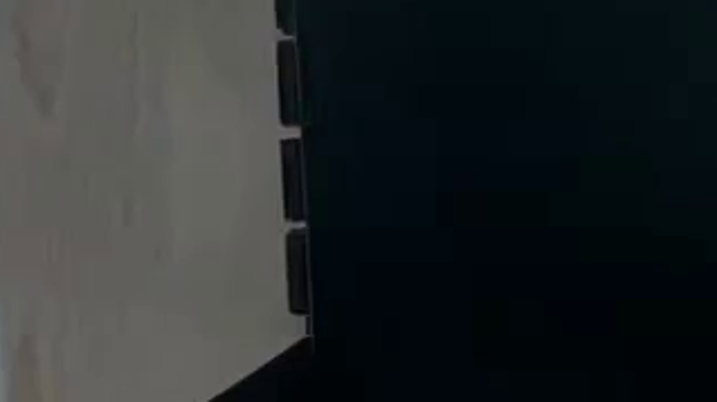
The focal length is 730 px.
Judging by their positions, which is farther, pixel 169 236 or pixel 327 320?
pixel 169 236

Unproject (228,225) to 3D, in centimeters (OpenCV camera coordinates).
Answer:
(-2.8, 0.6, 16.4)

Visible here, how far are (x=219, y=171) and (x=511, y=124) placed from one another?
0.09 m

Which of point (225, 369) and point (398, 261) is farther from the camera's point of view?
point (225, 369)

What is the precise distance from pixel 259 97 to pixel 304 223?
7.6 cm

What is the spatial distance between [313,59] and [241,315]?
0.09m

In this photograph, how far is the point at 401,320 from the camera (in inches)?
3.42

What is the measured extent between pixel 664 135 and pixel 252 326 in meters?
0.11

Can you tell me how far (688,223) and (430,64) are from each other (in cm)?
3.5

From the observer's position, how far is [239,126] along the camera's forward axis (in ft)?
0.53

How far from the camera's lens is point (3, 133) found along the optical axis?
0.17m

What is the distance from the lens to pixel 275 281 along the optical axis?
16.2 centimetres

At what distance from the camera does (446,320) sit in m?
0.09

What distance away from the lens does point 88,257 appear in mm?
172

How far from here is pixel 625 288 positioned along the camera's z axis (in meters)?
0.08

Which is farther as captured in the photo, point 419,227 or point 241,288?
point 241,288

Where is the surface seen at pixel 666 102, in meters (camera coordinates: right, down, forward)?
(0.035, -0.011, 0.080)

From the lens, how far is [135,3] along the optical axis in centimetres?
16.5

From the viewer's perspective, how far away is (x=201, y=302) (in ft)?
0.55

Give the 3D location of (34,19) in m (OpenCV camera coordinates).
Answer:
(-0.070, -0.040, 0.171)

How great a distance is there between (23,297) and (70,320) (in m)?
0.01
